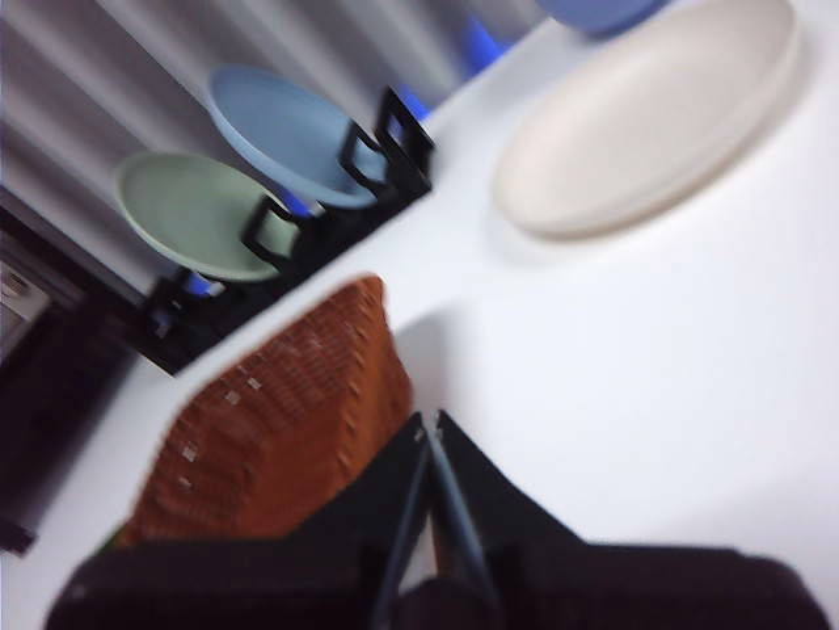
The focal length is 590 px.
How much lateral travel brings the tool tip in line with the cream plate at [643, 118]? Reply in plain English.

For the fingers to line up with the cream plate at [643, 118], the hand should shift 147mm right.

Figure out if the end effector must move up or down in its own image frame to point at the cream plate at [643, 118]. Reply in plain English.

In the wrist camera image, pointing straight at the cream plate at [643, 118] requires the gripper to move up.

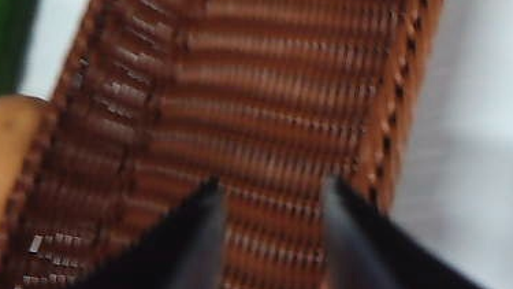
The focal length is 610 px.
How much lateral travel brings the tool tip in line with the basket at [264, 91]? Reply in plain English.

For the fingers to line up with the basket at [264, 91], the hand should shift 6mm left.

